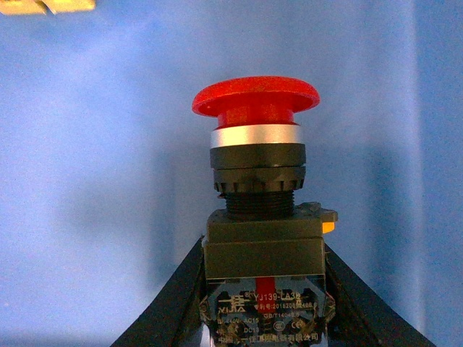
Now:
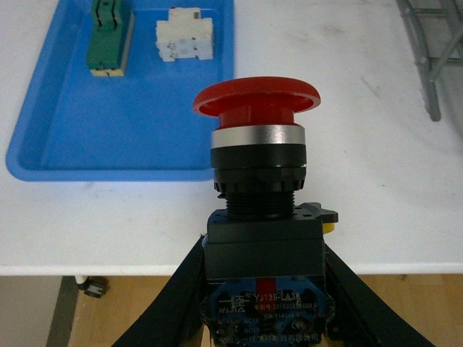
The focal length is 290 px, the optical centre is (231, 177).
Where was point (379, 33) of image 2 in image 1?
out of view
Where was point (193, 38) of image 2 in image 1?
out of view
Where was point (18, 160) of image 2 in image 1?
out of view
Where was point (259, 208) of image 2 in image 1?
moved
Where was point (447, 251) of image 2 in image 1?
out of view
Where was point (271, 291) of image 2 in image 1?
moved
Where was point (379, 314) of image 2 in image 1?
on the gripper
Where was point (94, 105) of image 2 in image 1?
out of view
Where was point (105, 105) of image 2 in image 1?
out of view
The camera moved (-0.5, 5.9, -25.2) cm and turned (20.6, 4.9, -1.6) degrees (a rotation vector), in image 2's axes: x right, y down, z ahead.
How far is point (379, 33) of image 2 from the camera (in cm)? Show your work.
Match in image 1: out of view, so can't triangulate
Estimated depth ≈ 44.3 cm
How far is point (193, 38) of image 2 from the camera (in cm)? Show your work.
Match in image 1: out of view, so can't triangulate
Estimated depth ≈ 38.3 cm
